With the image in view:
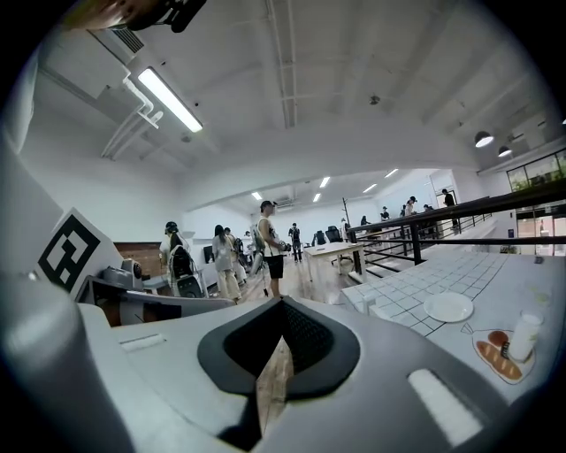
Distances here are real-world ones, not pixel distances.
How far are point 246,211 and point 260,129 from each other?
9.191 feet

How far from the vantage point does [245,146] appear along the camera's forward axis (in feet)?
8.419

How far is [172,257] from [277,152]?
8.391 feet

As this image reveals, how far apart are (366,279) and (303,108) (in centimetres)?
321.8

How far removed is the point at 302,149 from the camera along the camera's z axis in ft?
8.004

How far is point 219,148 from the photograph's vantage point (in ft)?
8.356

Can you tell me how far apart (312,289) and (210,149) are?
348.4 cm

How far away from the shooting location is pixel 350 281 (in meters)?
2.217

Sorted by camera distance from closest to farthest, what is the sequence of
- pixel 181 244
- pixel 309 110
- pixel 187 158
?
1. pixel 181 244
2. pixel 309 110
3. pixel 187 158

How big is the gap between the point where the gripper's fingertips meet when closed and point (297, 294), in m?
2.392

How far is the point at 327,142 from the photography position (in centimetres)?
237.6

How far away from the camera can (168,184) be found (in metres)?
2.381

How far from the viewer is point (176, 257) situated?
142.3cm

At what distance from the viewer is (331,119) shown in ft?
7.628

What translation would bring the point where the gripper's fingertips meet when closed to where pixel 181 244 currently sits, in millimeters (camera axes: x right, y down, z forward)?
(-1335, 142, 1404)

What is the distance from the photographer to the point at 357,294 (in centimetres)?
47.3

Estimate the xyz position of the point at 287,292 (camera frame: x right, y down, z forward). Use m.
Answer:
(0.081, 1.177, 2.378)

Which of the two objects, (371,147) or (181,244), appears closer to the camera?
(181,244)

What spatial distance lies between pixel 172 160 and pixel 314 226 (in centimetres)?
446.5

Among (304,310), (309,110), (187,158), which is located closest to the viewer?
(304,310)

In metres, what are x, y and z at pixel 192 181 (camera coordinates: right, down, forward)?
(-2.144, -1.131, 2.690)

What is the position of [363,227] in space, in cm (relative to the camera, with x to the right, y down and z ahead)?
(125.6, -3.2, 190.7)

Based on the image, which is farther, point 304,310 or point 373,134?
point 373,134

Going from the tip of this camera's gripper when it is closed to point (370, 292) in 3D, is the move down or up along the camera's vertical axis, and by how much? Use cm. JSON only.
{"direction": "down", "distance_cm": 19.8}

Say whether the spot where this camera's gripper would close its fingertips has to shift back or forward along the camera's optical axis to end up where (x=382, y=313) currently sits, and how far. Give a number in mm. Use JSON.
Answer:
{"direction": "forward", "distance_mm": 114}

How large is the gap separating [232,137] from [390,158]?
3452mm
